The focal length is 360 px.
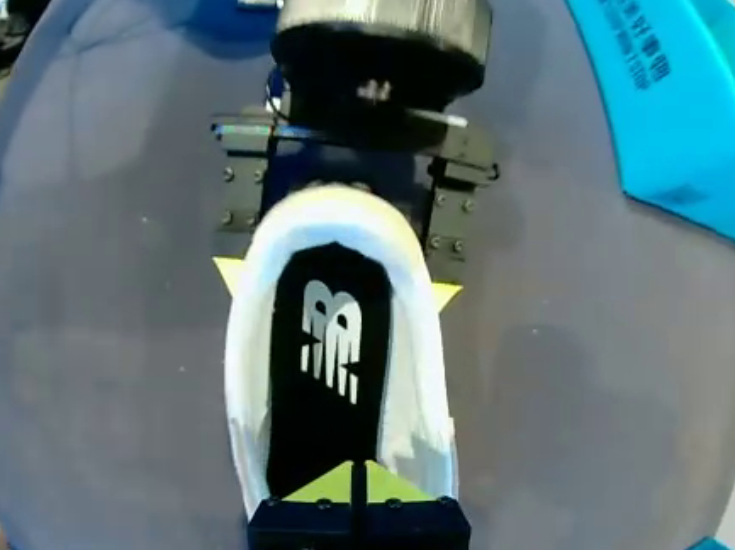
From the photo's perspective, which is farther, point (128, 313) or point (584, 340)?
point (584, 340)

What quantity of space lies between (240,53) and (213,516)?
1.132ft

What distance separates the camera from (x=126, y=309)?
7.97 inches

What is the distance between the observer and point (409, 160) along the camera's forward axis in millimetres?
227

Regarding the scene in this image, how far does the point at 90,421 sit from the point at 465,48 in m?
0.305

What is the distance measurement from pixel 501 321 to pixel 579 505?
0.178 meters

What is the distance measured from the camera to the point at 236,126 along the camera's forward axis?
14.6 cm

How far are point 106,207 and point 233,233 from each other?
0.143 meters

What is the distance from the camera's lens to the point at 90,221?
0.676 feet

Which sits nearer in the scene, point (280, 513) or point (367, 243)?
point (280, 513)

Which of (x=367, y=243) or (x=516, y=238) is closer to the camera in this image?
(x=367, y=243)

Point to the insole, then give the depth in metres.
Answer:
(333, 357), 0.170 metres

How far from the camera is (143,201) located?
0.692ft

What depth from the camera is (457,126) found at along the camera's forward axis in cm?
14.6

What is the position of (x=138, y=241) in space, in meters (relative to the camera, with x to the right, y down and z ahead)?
(-0.155, -0.028, 0.208)

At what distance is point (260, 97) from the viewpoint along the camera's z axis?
224 mm

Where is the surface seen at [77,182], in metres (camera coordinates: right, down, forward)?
(-0.226, -0.085, 0.208)

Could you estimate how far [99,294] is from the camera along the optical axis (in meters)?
0.201
